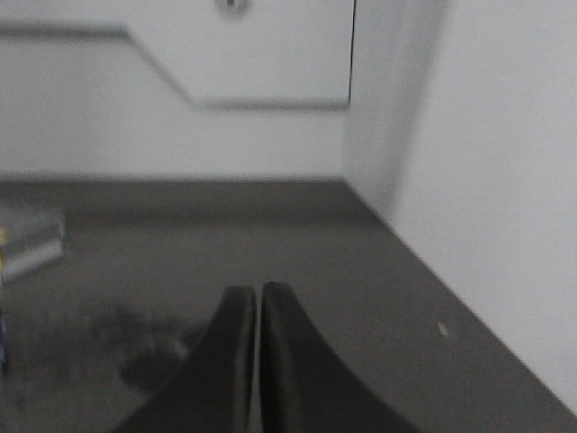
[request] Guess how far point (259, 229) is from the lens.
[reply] 68.9 cm
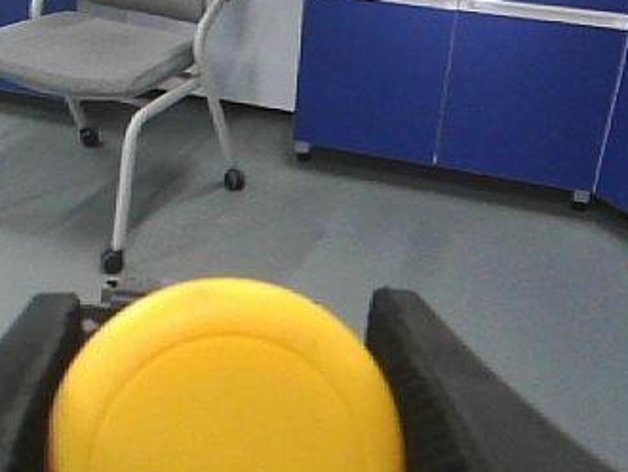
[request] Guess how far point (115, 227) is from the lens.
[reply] 209.4 cm
